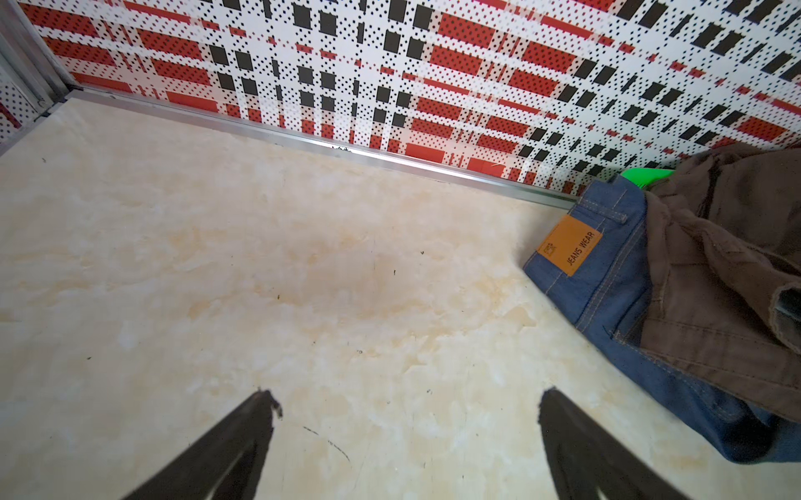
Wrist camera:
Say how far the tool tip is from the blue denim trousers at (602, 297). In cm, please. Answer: 33.9
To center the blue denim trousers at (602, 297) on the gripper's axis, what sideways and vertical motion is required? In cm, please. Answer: right: 23.7, down: 11.6
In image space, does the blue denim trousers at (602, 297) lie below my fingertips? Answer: no
